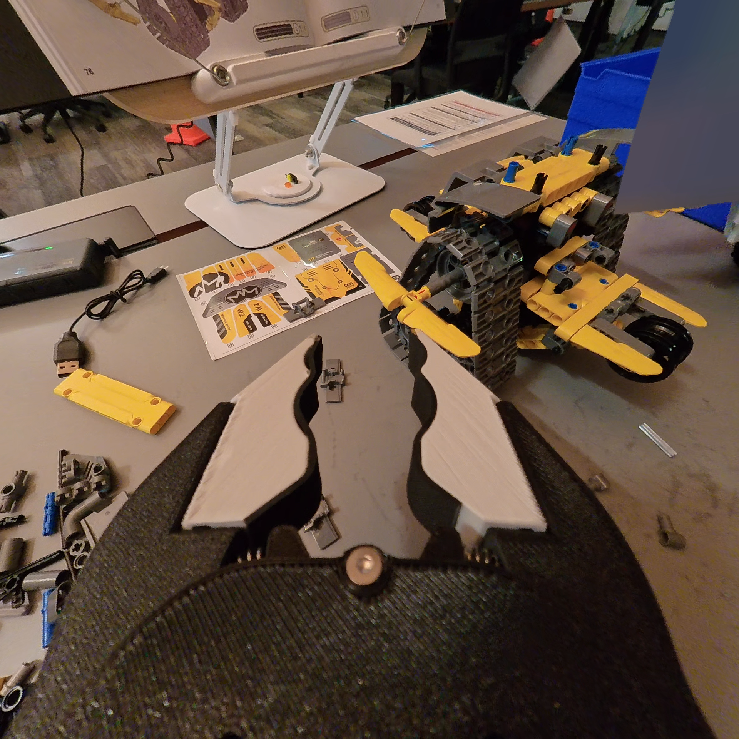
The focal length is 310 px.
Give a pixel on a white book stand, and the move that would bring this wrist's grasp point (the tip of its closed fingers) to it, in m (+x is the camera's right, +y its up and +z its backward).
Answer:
(288, 196), offset (-0.101, 0.200, -0.231)

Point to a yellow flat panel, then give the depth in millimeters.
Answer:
[114,400], 216 millimeters

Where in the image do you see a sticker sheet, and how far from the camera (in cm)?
(280,283), 30.2 cm

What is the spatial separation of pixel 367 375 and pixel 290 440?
0.158m

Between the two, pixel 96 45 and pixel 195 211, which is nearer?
pixel 96 45

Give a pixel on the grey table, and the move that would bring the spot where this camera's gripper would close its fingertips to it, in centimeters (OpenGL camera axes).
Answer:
(168, 359), offset (-16.1, -0.7, -9.5)

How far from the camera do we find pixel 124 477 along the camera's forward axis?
19.2 cm

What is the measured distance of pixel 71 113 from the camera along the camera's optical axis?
113.56 inches

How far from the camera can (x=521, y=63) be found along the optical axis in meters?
2.777

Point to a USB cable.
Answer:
(99, 303)

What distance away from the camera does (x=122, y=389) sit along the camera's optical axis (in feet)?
0.726

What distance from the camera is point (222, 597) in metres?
0.048

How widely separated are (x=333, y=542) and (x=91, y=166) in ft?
10.663

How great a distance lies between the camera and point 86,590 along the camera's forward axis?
0.172 ft

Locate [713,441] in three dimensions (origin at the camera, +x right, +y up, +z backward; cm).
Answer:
(22.4, -4.7, -20.1)

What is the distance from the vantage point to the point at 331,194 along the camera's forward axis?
1.309 ft

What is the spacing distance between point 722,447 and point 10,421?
47.7cm

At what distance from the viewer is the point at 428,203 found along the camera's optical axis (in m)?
0.243

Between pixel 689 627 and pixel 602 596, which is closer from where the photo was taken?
pixel 602 596

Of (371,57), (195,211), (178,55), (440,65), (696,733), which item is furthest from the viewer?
(440,65)

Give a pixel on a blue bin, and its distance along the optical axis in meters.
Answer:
(612, 99), 0.367 meters

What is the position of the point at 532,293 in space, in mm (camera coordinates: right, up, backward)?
(94, 44, -180)

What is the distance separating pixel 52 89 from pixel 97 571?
0.273 m
